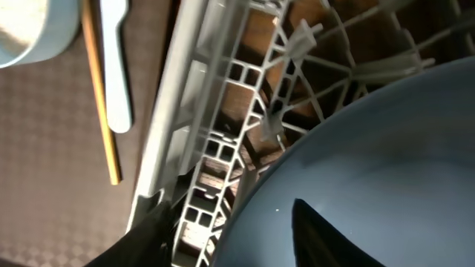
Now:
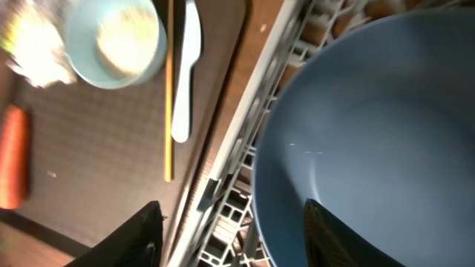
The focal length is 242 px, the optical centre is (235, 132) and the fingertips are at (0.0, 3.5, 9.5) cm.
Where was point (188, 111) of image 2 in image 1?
[124, 90]
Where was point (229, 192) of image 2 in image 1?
[192, 191]
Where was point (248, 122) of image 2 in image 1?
[195, 99]
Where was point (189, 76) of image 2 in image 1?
[117, 40]
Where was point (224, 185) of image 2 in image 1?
[180, 185]
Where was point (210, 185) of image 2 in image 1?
[144, 201]
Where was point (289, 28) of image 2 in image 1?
out of view
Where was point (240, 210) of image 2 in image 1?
[209, 212]
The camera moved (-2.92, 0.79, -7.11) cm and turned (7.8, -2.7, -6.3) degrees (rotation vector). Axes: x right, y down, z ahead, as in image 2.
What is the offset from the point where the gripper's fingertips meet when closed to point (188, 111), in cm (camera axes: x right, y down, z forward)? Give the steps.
Same point in image 1: (124, 90)
Lens distortion: small
Corrected for the turn = (124, 90) rotated by (-7.8, 2.7, 6.3) degrees = (143, 113)
Shift in x = 143 - 188 = -45 px
Pixels from centre = 143 - 235 = -92 px
Depth = (focal length * move right - pixels from centre * move ahead) / shift = (242 * (-2.92) - (-92) * (-7.11)) / (-45) = (-706.64 - 654.12) / (-45) = -1360.76 / (-45) = 30.2 cm
Right of the camera = (x - centre x) * depth / focal length = (188 - 235) * 30.2 / 242 = -5.9 cm
Down from the camera = (y - centre y) * depth / focal length = (111 - 132) * 30.2 / 242 = -2.6 cm
Offset = (right, down, depth) - fingertips = (-5.9, -2.6, 30.2) - (0.0, 3.5, 9.5) = (-5.9, -6.1, 20.7) cm
Would closing now pinch that exact spot? no
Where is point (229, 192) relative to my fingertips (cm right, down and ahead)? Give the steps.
Same point in image 1: (192, 191)
Lens distortion: small
Corrected for the turn = (192, 191) rotated by (-7.8, 2.7, 6.3) degrees = (194, 222)
Shift in x = 194 - 229 = -35 px
Pixels from centre = 194 - 235 = -41 px
Depth = (focal length * move right - pixels from centre * move ahead) / shift = (242 * (-2.92) - (-41) * (-7.11)) / (-35) = (-706.64 - 291.51) / (-35) = -998.15 / (-35) = 28.5 cm
Right of the camera = (x - centre x) * depth / focal length = (229 - 235) * 28.5 / 242 = -0.7 cm
Down from the camera = (y - centre y) * depth / focal length = (192 - 132) * 28.5 / 242 = 7.1 cm
Offset = (right, down, depth) - fingertips = (-0.7, 7.1, 28.5) - (0.0, 3.5, 9.5) = (-0.7, 3.6, 19.0) cm
Would closing now pinch that exact spot? no
